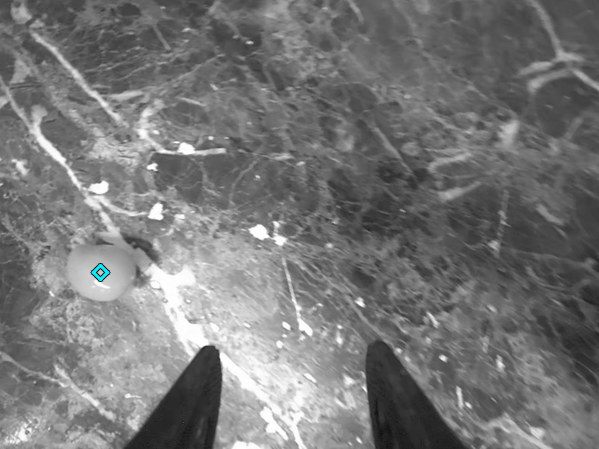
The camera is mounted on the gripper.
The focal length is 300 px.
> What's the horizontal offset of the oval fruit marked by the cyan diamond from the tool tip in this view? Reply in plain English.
Probably 4.0 inches to the left.
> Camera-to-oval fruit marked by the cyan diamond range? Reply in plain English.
About 6.4 inches.
